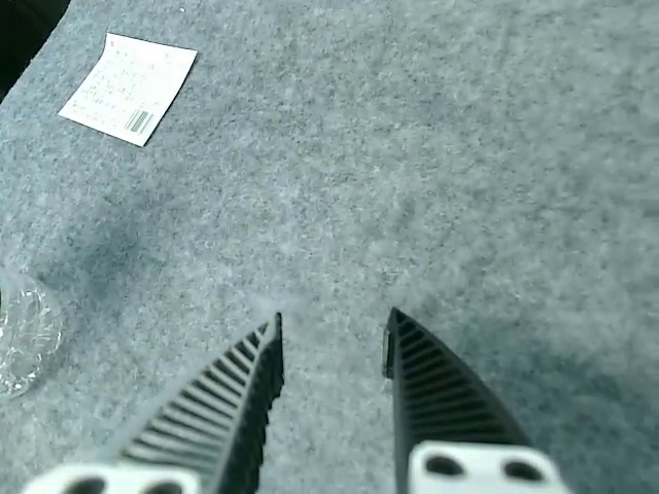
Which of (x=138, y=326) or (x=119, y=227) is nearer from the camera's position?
(x=138, y=326)

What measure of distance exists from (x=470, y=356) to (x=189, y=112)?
0.192m

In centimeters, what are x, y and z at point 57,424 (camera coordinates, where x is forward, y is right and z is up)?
(22.2, -13.0, -8.2)

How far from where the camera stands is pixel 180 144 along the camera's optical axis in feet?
0.821

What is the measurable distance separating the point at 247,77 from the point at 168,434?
0.205m

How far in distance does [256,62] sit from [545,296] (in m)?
0.184

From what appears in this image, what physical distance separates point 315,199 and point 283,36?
10.0cm

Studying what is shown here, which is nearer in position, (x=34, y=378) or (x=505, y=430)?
(x=505, y=430)

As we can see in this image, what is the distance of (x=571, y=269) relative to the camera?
0.158 metres

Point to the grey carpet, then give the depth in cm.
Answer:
(463, 155), 18.5 cm

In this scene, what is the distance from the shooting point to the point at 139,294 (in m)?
0.228

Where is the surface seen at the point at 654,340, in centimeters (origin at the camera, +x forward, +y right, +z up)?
(14.3, 10.0, -2.7)

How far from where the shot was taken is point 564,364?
0.492 feet

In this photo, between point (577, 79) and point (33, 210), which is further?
point (33, 210)

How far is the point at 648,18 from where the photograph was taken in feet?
0.570

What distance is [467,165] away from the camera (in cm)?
18.3

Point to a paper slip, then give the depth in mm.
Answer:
(129,87), 282 mm

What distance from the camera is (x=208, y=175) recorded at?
0.772 ft

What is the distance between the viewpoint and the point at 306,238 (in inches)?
7.94
